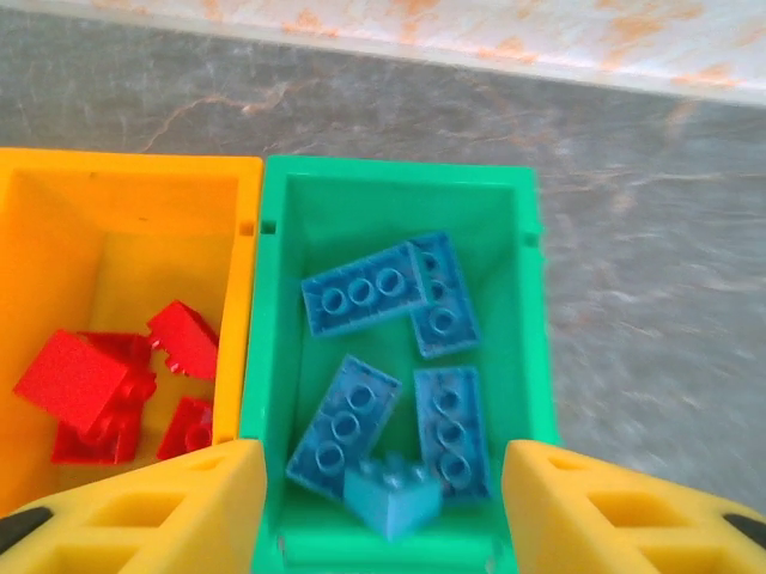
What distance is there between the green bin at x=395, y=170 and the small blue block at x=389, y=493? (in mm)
139 mm

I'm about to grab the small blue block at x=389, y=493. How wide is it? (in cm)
3.8 cm

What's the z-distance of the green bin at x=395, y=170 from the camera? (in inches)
8.2 in

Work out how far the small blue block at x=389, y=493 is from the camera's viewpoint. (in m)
0.198 m

